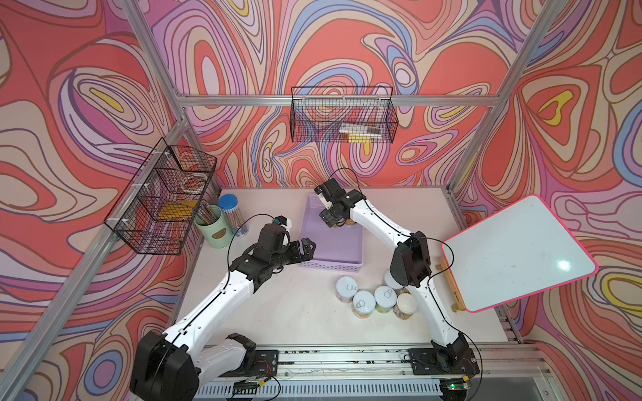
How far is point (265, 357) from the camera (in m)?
0.753
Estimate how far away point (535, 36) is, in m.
0.746
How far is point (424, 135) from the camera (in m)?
1.038
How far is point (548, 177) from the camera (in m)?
0.728
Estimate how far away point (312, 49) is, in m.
0.809
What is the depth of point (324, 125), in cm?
103.1
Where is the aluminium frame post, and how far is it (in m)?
(546, 20), 0.714 m
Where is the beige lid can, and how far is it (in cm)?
(406, 304), 79.8 cm
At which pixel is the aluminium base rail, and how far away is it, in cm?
(347, 373), 74.4 cm
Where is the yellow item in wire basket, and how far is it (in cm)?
(171, 211), 72.8 cm
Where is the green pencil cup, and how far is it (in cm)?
(209, 220), 93.4 cm
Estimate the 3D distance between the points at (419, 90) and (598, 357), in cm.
92.5
